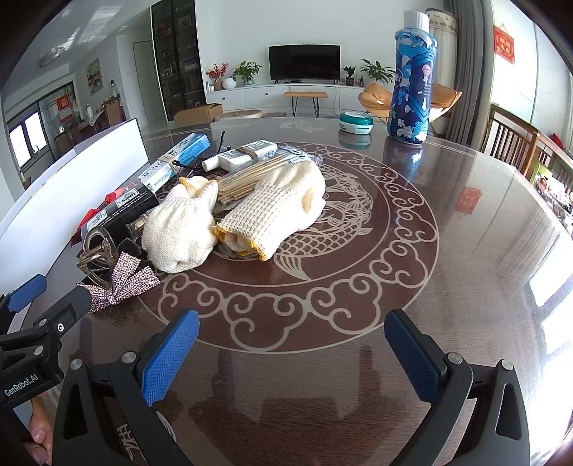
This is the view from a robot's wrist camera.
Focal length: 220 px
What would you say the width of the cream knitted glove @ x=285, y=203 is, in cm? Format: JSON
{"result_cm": 5.1}
